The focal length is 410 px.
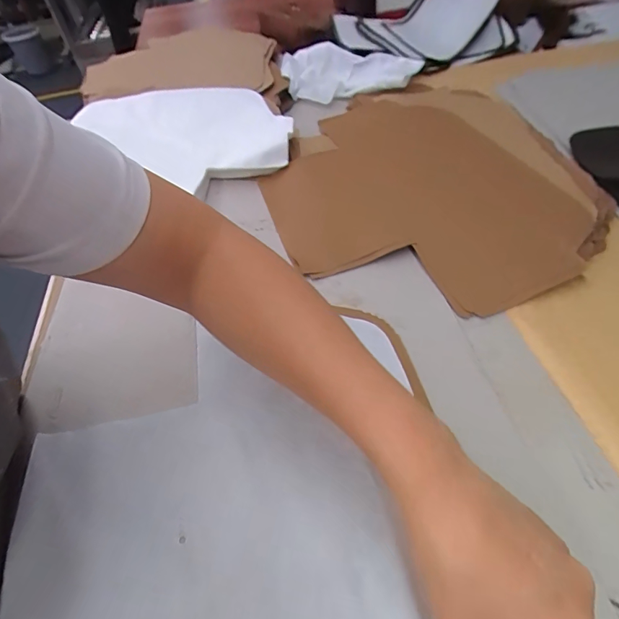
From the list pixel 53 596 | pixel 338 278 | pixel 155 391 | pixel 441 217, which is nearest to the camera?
pixel 53 596

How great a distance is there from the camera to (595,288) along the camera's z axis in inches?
15.73

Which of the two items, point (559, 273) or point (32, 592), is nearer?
point (32, 592)

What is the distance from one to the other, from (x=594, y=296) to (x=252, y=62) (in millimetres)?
745

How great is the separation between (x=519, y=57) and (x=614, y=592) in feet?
2.692

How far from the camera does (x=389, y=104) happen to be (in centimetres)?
65.1

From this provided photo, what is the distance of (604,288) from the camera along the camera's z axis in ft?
1.306

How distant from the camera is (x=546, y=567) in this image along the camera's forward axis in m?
0.182

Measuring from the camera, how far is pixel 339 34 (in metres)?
0.811

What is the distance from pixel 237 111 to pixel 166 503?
0.531 metres

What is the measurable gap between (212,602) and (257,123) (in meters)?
0.559

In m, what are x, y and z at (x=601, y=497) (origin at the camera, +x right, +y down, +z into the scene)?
(0.205, 0.132, 0.287)

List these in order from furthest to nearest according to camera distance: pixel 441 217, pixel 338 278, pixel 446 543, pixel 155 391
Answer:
pixel 441 217
pixel 338 278
pixel 155 391
pixel 446 543

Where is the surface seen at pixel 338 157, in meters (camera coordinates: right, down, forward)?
(0.042, -0.217, 0.583)

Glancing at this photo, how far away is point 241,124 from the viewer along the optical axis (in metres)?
0.588

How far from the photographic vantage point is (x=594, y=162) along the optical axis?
0.572 meters

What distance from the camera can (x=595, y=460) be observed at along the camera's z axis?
29.9 centimetres

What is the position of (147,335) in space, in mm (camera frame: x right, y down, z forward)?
(-162, 26, 407)

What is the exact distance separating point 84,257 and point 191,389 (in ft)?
0.507

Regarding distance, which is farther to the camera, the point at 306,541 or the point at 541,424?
the point at 541,424

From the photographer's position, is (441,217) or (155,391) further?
(441,217)

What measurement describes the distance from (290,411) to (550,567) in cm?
19.9

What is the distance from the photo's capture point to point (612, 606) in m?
0.247
